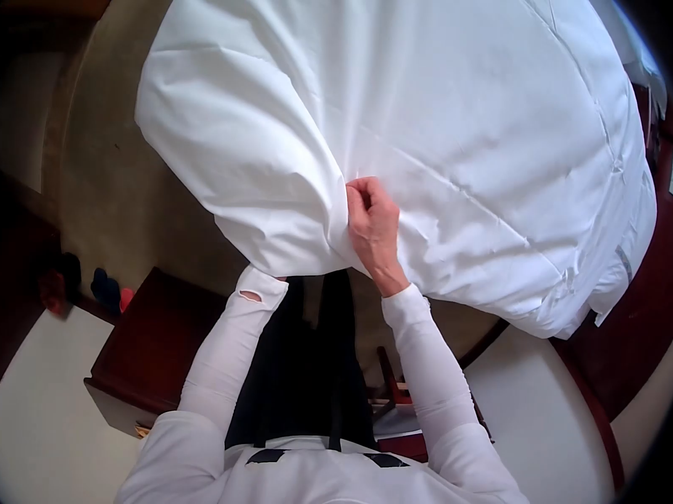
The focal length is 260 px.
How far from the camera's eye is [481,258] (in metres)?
0.456

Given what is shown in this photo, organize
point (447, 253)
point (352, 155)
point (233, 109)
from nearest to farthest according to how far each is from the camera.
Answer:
point (233, 109) → point (352, 155) → point (447, 253)

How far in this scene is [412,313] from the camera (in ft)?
0.970

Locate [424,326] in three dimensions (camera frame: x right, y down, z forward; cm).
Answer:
(11.0, 9.0, 29.9)

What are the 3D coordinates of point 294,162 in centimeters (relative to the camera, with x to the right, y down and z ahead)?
(-4.3, -9.4, 25.8)

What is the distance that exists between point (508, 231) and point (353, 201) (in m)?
0.350

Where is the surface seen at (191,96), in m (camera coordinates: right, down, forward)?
(-0.167, -0.188, 0.232)

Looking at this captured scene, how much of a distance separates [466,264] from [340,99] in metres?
0.367

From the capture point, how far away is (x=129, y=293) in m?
0.976

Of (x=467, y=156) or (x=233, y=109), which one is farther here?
(x=467, y=156)

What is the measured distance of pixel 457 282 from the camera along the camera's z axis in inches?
18.87

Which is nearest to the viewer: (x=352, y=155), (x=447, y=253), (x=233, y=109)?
(x=233, y=109)

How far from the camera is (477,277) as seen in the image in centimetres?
48.3

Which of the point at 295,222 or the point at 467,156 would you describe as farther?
the point at 467,156

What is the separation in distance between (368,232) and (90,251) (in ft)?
4.203

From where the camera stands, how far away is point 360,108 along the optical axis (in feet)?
0.943

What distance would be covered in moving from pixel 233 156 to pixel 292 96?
9.5cm

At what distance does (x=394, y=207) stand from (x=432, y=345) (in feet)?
0.583

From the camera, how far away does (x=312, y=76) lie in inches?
10.24

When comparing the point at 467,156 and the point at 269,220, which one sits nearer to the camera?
the point at 269,220

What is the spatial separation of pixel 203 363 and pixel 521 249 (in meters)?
0.634

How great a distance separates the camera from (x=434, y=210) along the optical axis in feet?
1.285

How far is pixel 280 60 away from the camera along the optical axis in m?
0.240
